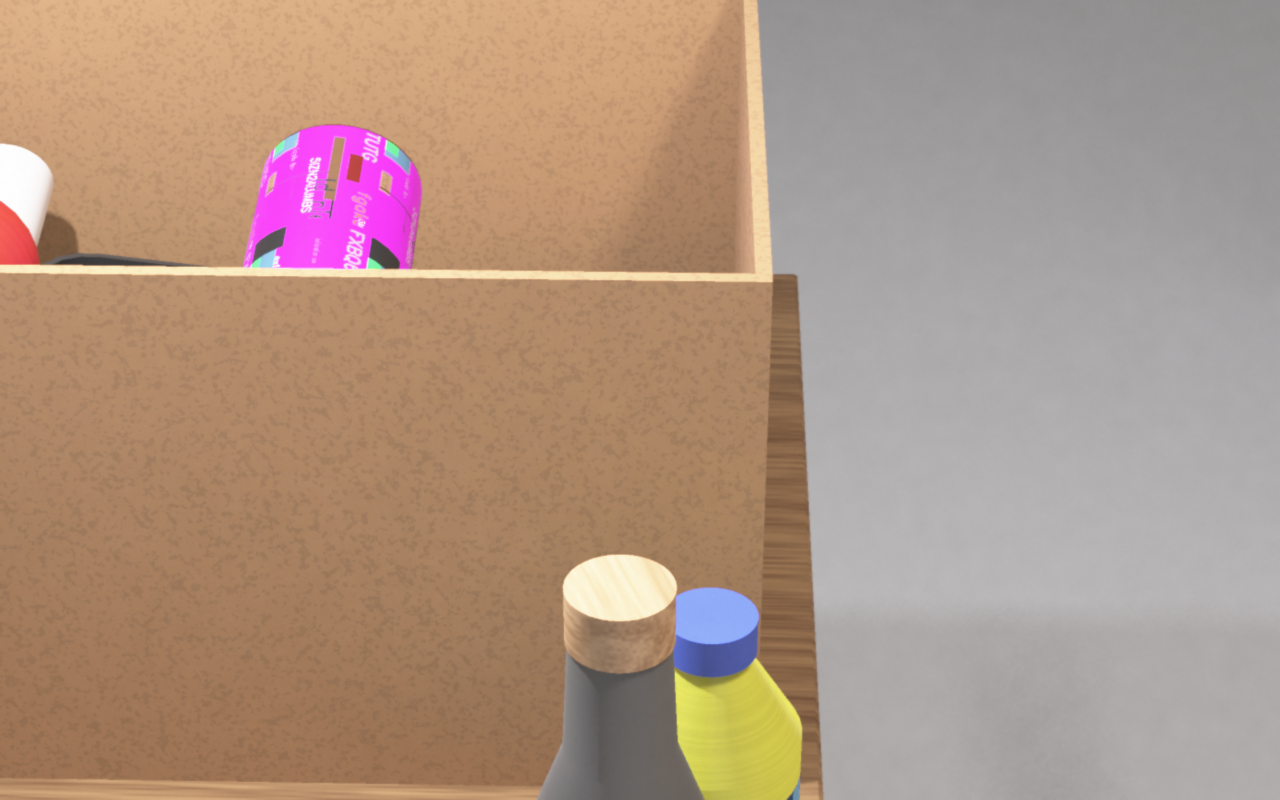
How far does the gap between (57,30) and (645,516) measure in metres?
0.40

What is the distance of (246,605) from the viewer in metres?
0.88

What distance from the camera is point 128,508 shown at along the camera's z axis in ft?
2.81

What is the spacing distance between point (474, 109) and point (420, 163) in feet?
0.12

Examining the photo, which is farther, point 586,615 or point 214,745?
point 214,745

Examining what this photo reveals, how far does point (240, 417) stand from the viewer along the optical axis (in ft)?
2.74

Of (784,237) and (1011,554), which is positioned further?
(784,237)

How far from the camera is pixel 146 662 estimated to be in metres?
0.89

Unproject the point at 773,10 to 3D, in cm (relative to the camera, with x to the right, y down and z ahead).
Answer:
(20.3, -59.2, 364.7)

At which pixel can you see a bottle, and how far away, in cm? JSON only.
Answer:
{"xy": [731, 703], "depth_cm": 75.7}

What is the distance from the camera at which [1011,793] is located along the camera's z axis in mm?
2094

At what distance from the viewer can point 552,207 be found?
3.668 ft

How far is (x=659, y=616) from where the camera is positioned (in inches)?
24.60

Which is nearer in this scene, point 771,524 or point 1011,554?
point 771,524

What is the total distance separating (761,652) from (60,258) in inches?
13.64

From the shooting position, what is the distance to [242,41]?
1078 mm

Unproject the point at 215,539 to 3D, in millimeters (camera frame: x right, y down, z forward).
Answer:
(-153, 50, 861)

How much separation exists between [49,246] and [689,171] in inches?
12.01
